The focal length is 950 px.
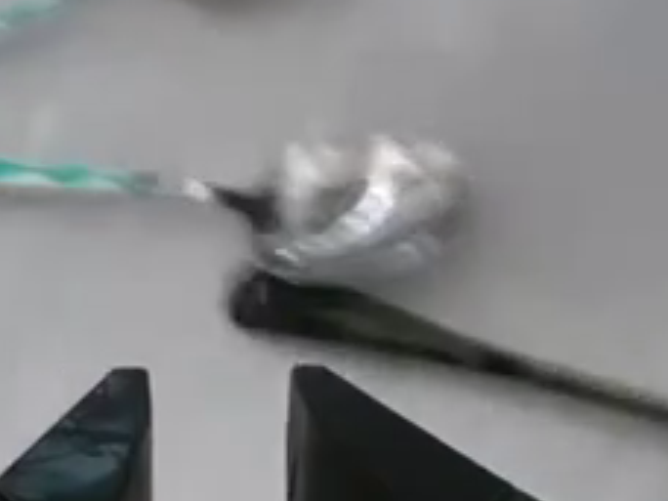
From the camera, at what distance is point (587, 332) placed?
0.207 metres

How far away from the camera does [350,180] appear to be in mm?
219

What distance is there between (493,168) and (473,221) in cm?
1.4

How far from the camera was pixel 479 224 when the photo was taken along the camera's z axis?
222 mm

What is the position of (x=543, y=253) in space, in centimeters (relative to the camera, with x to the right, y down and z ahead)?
(4.3, 0.1, 21.6)

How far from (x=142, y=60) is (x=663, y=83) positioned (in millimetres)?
130

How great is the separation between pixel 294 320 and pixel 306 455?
121 mm

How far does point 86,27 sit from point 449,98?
11.0 cm

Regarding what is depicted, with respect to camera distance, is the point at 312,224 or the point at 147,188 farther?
the point at 147,188

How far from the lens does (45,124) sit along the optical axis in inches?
10.27

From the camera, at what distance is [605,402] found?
20.0cm

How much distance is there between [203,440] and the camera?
0.210 m

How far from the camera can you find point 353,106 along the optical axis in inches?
9.55

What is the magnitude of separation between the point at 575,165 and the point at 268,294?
0.073 meters

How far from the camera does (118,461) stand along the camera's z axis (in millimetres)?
77

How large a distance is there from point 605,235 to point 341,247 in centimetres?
5.4

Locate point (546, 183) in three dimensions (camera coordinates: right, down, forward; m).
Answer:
(0.045, -0.015, 0.224)

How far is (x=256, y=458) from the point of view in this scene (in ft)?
0.678

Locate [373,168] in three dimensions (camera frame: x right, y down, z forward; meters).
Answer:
(0.008, -0.018, 0.217)
